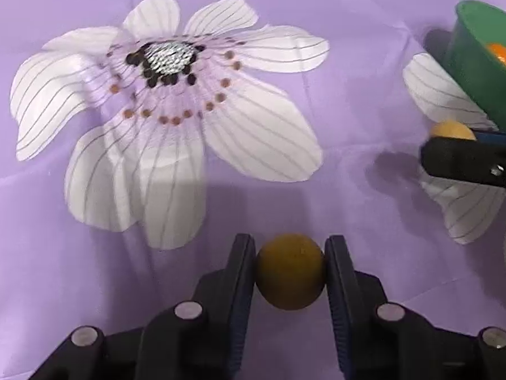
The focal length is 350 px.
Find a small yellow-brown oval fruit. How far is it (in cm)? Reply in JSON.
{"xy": [288, 264], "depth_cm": 10.6}
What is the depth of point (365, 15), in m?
0.34
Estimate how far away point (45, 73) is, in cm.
16.7
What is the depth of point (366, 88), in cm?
26.1
